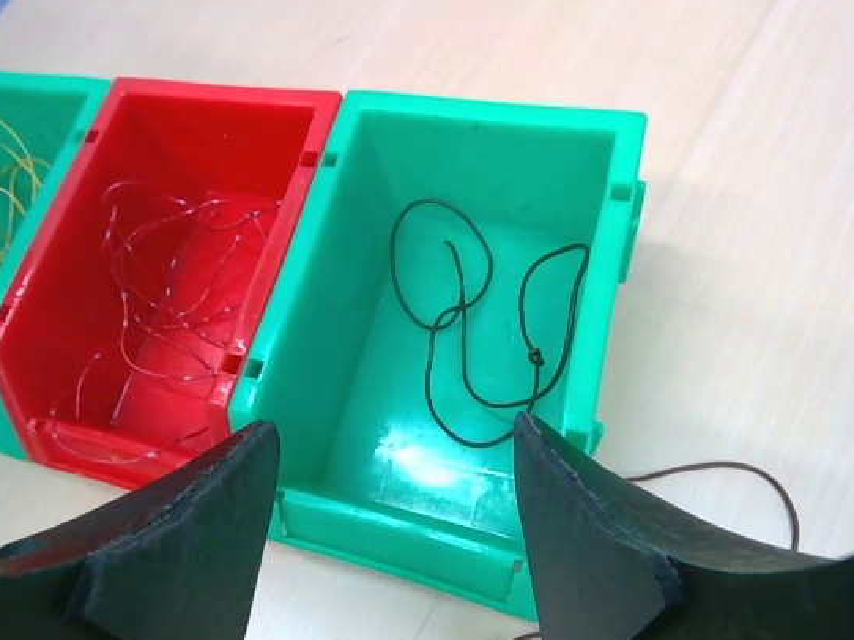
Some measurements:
**Give me the depth of the red box @ x=123, y=328. Tell me briefly.**
Roughly 12.2 in from the viewpoint.

**From end to end, how long is the red box @ x=123, y=328? Tell me briefly.**
About 7.0 in, I think.

**What distance is the green box @ x=530, y=194 from the camera at? Tell me briefly.**
It's 10.7 in away.

**How long would a straight line from the red box @ x=123, y=328 to the green box @ x=530, y=194 be? Tell me briefly.**
Around 8.2 in.

